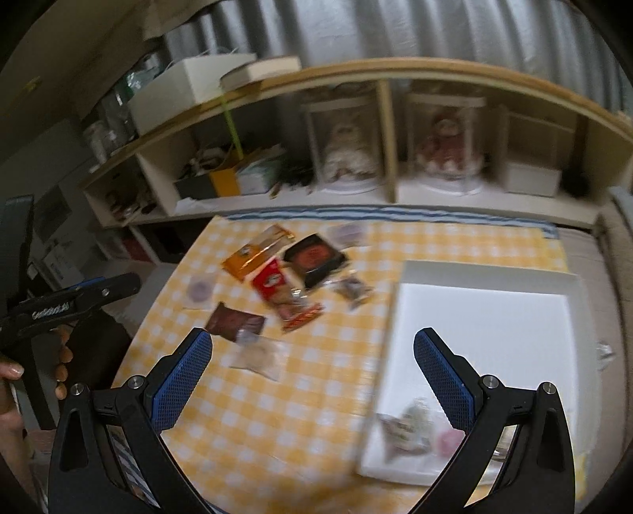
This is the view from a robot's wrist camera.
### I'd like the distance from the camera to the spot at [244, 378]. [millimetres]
289 mm.

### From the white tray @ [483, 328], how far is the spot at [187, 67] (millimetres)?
682 mm.

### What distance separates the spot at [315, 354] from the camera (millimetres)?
299 mm.

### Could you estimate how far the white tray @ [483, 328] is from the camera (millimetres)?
256 mm.

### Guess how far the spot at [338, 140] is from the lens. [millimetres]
486 mm.

